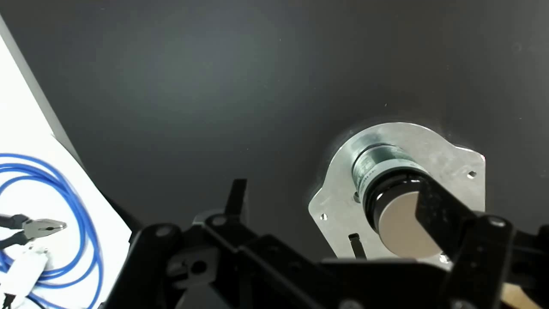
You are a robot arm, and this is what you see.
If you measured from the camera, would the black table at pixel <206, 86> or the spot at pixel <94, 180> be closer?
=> the black table at pixel <206, 86>
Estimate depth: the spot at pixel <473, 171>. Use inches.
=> 13.0 in
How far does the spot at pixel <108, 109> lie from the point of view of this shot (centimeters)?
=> 37.2 cm
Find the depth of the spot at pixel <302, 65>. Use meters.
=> 0.330 m
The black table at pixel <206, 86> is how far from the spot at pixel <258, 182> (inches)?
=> 4.9 in
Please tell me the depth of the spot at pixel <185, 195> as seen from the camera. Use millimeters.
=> 392 mm
